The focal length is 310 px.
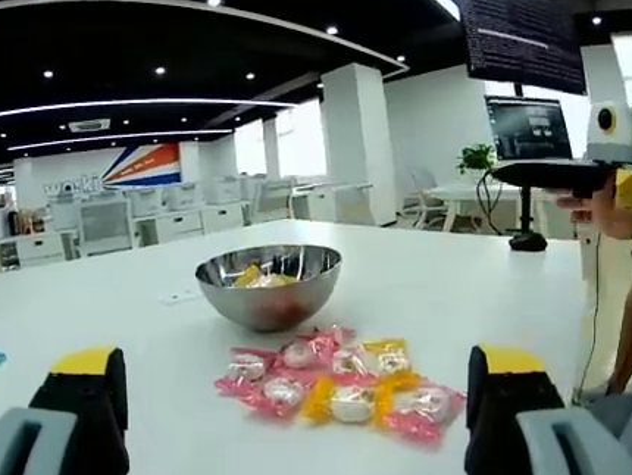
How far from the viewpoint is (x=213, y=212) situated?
8.345 ft

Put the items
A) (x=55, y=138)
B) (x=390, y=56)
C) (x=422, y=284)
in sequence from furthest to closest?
(x=55, y=138) > (x=390, y=56) > (x=422, y=284)

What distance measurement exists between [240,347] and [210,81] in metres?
5.17

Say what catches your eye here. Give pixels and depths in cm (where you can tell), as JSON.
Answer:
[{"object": "monitor", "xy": [519, 30], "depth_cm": 65.3}, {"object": "shiny steel bowl", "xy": [268, 283]}]

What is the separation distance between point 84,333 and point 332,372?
1.250 feet

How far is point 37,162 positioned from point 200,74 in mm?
4531

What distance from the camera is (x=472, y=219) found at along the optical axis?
7.988ft

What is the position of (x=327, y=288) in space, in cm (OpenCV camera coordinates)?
(1.4, 6.3, 37.5)

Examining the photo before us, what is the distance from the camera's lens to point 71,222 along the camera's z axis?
1.71m

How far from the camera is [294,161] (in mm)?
5786

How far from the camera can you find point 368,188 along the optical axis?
421.4 centimetres

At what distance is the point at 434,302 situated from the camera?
444mm

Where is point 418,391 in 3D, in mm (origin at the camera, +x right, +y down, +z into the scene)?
(88, 133, 232)

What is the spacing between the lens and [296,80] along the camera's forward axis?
495.0 cm

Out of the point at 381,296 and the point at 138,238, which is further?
the point at 138,238

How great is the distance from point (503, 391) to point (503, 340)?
0.30 metres

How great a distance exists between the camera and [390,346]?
1.045 ft

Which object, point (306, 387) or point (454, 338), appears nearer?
point (306, 387)
